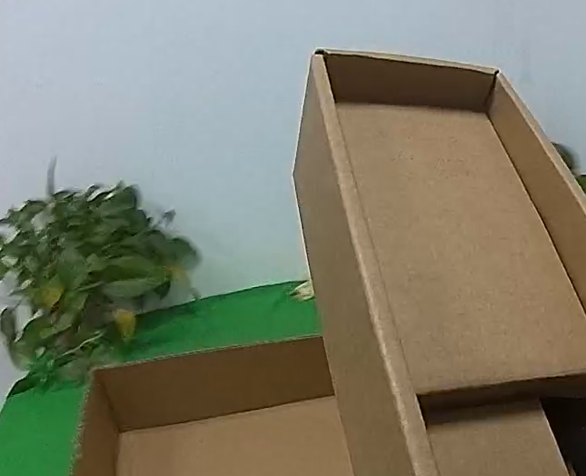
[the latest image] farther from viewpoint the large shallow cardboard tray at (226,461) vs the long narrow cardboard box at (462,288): large shallow cardboard tray
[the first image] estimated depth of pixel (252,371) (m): 0.513
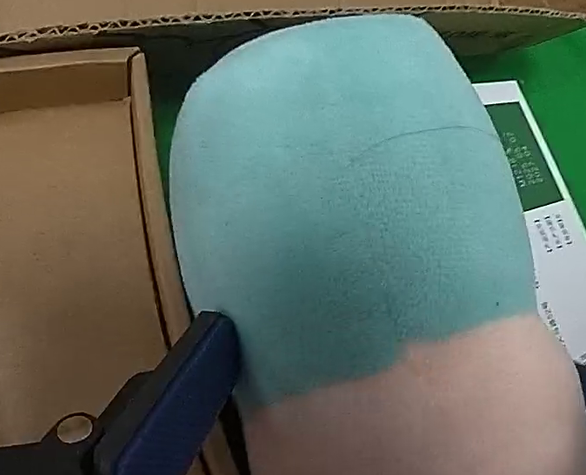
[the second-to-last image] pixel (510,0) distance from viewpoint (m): 1.282
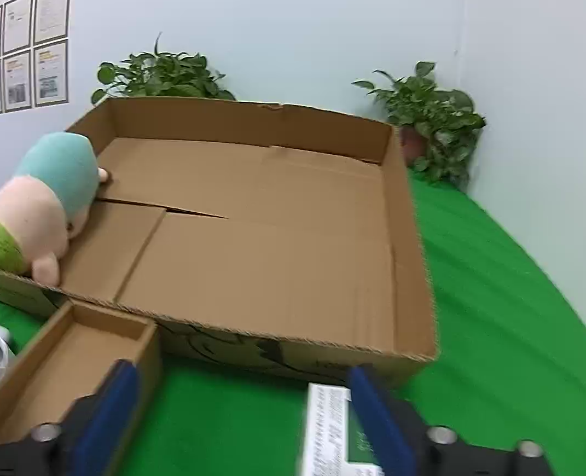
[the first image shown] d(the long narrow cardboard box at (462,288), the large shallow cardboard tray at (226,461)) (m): 0.384
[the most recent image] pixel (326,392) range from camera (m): 0.219
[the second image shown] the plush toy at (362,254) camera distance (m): 0.107
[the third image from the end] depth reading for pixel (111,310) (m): 1.076
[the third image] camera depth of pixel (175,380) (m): 0.245
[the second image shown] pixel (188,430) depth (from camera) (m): 0.099
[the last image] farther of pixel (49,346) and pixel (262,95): pixel (262,95)
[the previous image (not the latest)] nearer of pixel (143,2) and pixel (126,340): pixel (126,340)
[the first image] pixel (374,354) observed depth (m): 0.128
